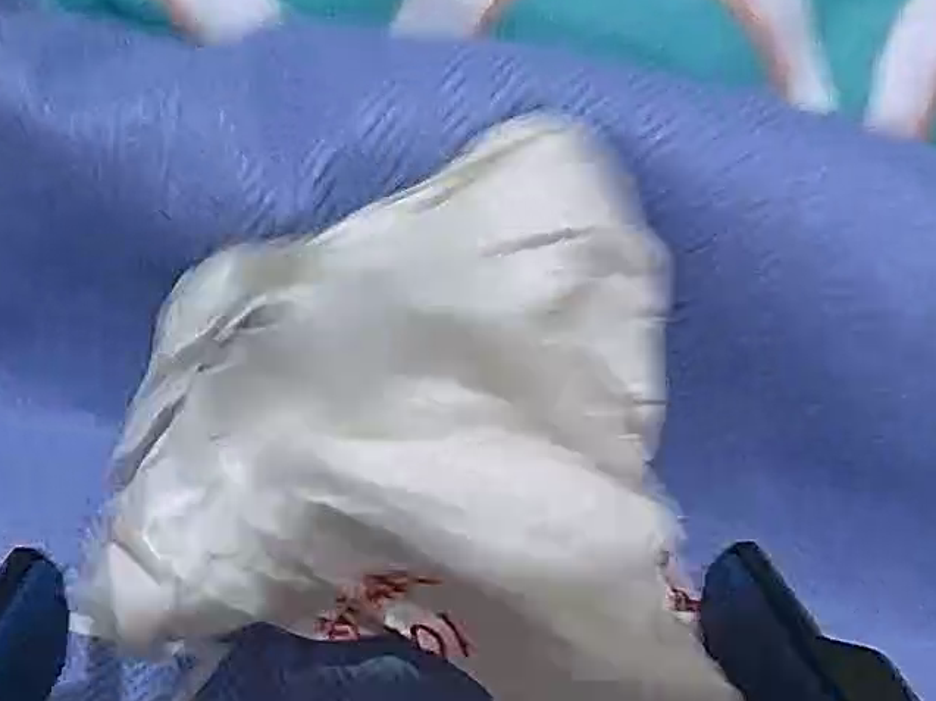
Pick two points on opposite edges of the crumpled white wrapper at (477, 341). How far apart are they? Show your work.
Real span ~ 6.4 cm
Opposite edges: (413, 641), (527, 115)
Apparent span = sqrt((527 - 413)**2 + (641 - 115)**2) = 538 px
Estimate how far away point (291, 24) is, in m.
0.13
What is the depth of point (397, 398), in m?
0.09
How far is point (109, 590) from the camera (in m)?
0.10
